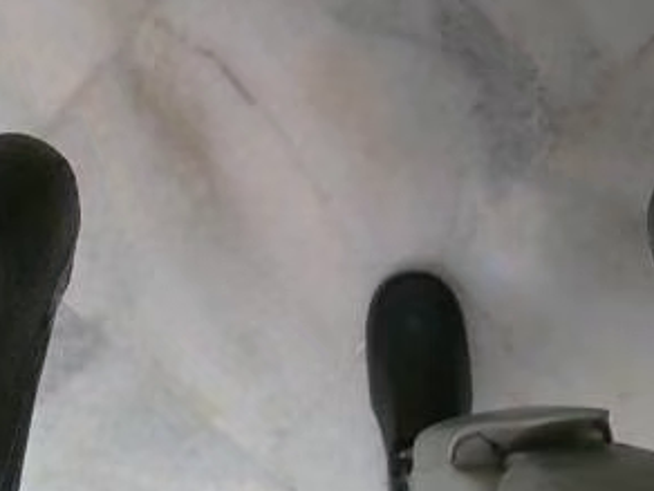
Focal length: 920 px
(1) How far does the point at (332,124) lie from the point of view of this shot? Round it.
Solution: Around 64 cm.
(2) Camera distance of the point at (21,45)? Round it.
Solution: Around 64 cm.
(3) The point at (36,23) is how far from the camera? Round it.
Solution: Around 64 cm.
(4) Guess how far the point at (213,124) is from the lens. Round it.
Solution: Around 64 cm.
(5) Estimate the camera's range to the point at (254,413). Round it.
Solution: Around 65 cm.
